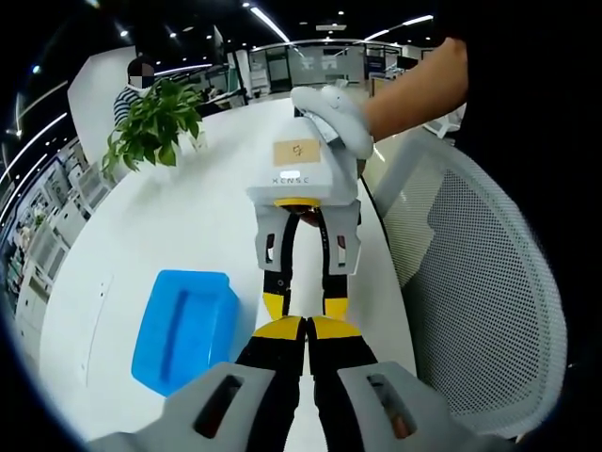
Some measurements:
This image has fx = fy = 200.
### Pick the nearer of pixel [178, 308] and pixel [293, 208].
pixel [293, 208]

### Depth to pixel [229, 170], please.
52.2 cm

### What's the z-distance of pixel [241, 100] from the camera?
160.6 cm

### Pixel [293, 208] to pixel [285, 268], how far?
7.3 cm

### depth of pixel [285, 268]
17.6 cm

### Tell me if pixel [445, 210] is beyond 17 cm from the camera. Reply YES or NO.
YES

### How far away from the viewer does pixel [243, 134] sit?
77.2 cm

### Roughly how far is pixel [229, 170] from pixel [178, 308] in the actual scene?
40.2 cm

